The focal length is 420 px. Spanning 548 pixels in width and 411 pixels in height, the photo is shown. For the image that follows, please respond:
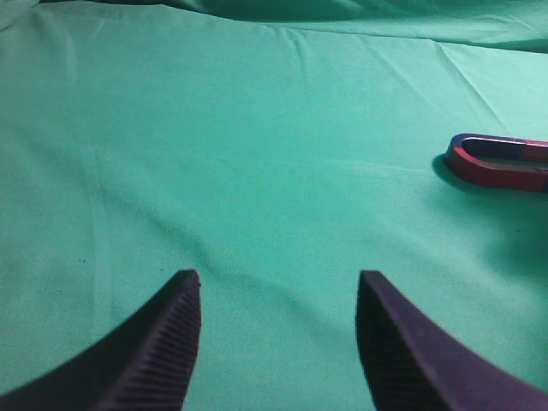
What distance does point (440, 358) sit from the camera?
76 millimetres

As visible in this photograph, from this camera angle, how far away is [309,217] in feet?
0.948

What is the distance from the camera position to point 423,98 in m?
0.444

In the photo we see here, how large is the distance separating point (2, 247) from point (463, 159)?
1.063 ft

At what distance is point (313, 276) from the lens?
25.1 cm

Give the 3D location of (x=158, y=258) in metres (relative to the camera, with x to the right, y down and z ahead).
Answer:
(-0.068, 0.039, 0.250)

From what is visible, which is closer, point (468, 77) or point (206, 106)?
point (206, 106)

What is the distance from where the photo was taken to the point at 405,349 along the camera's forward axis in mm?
81

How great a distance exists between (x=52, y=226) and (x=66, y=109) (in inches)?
5.67

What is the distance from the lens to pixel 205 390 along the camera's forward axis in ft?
0.638

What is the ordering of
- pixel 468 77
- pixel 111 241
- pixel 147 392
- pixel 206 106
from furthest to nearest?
pixel 468 77
pixel 206 106
pixel 111 241
pixel 147 392

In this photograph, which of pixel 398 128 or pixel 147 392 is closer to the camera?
pixel 147 392

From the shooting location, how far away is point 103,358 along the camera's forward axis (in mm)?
76

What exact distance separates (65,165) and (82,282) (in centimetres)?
11.1

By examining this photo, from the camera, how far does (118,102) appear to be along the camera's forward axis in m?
0.380

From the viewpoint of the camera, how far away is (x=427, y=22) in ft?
1.938

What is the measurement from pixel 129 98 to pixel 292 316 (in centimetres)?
26.4

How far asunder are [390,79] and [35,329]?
0.407m

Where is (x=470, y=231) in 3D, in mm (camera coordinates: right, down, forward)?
(136, 28, 293)

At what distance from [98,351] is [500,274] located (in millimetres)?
257

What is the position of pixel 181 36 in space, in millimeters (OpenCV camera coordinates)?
(-110, -186, 507)

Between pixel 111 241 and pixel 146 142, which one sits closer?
pixel 111 241

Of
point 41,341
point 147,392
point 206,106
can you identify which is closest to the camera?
point 147,392
